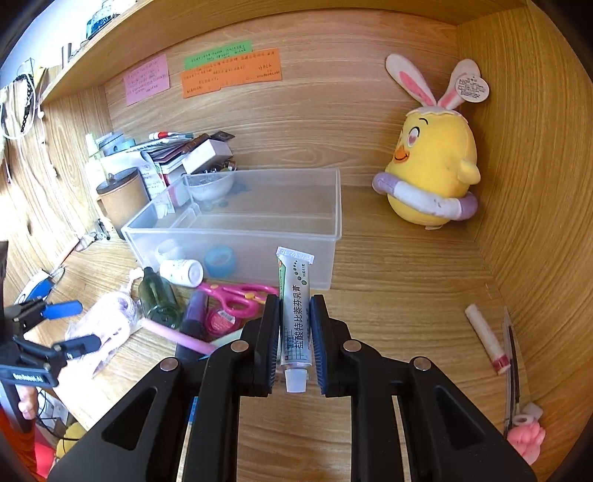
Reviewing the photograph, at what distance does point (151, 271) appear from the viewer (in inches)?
9.38

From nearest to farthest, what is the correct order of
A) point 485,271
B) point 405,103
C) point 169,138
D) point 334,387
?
point 334,387 < point 485,271 < point 405,103 < point 169,138

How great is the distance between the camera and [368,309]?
21.3 centimetres

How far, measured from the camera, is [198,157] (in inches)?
14.43

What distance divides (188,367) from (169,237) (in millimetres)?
187

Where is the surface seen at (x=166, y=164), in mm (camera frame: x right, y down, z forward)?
(-228, -150, 355)

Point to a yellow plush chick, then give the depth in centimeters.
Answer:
[431, 178], 23.3 centimeters

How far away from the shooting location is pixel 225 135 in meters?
0.39

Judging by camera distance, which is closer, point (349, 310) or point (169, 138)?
point (349, 310)

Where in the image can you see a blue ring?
(221, 260)

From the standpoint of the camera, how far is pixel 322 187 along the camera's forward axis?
0.32 meters

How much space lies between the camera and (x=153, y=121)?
40.1 centimetres

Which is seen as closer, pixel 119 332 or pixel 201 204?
pixel 119 332

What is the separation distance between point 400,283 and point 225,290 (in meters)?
0.19

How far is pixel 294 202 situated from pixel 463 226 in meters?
0.28

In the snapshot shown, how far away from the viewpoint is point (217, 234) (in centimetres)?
20.8

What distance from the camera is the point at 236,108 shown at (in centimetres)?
37.1

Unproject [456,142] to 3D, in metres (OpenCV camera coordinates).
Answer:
(0.199, -0.126, 0.204)

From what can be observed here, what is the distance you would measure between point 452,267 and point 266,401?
259mm
